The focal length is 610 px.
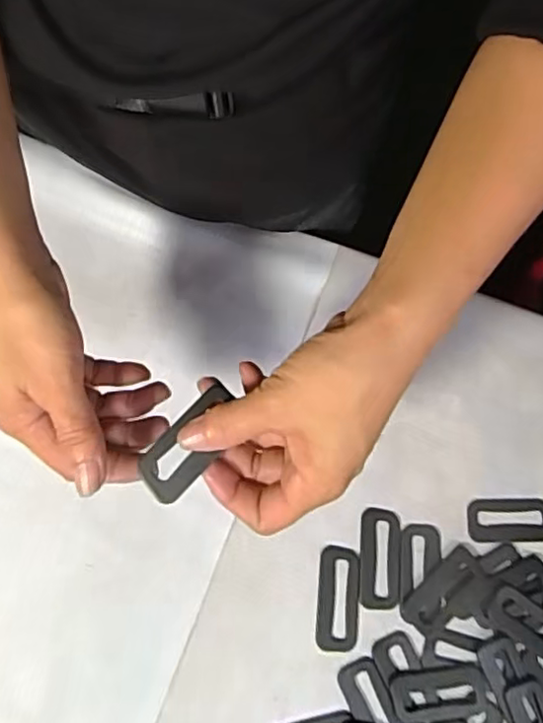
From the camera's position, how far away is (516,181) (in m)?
0.263

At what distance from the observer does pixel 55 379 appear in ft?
0.910

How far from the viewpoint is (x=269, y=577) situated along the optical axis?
452 millimetres

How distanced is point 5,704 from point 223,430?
266mm

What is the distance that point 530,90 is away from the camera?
25.9 centimetres

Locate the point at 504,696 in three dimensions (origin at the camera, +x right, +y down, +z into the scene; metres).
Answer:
(0.146, 0.200, 0.462)

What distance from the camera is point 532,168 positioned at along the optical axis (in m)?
0.263

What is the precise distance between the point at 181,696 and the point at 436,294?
319mm

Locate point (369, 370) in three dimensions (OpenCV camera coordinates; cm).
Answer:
(4.1, -0.2, 27.0)

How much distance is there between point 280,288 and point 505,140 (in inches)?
9.15

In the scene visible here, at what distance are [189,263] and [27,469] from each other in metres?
0.183

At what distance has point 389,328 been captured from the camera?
26.8cm

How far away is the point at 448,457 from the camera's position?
0.470m

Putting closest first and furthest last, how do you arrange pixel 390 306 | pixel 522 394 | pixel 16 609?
1. pixel 390 306
2. pixel 16 609
3. pixel 522 394

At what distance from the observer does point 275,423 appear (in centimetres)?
28.0

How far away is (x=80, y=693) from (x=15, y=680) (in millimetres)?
42

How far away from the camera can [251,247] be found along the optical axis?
47.0 cm

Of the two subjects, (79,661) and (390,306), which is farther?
(79,661)

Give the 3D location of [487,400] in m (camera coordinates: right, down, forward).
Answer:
(0.157, 0.018, 0.477)

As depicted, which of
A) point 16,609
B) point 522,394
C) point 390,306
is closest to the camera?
point 390,306

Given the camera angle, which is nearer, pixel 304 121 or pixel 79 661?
pixel 304 121

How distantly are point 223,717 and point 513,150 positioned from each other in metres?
0.382
